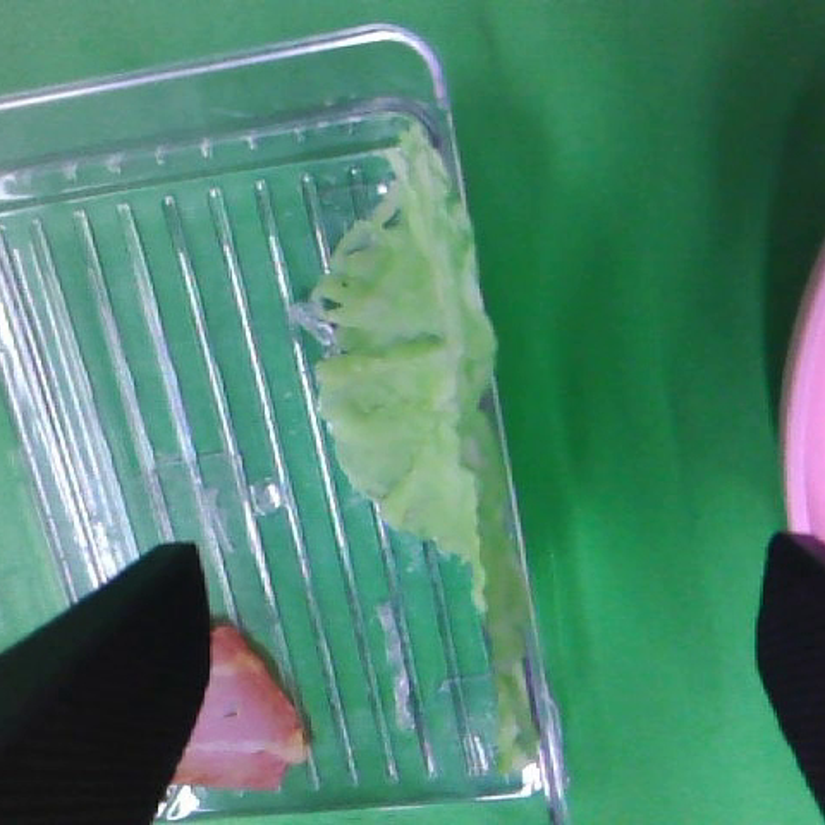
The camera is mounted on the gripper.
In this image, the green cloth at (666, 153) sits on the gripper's right.
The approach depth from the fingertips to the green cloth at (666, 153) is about 4 inches.
